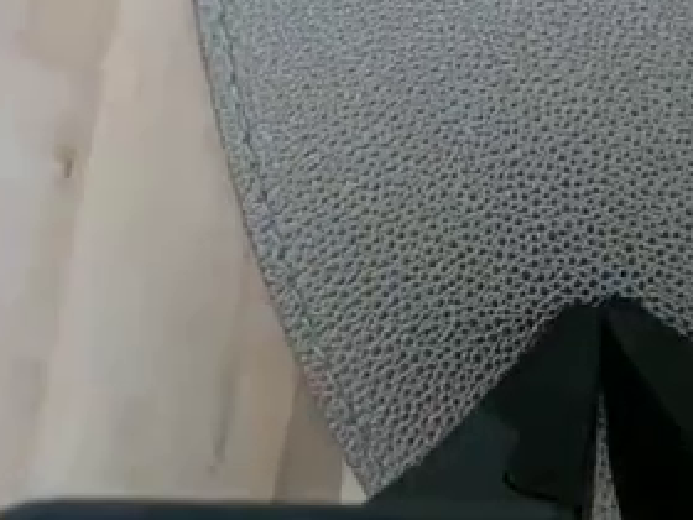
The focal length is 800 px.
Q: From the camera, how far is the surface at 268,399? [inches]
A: I'd estimate 4in.
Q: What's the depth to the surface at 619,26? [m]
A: Close to 0.10m.
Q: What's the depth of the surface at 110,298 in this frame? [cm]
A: I'd say 12cm.
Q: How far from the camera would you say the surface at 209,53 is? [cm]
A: 11cm, roughly.
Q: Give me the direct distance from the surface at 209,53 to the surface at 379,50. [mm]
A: It's about 22mm.
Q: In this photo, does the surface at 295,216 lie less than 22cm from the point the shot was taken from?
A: Yes
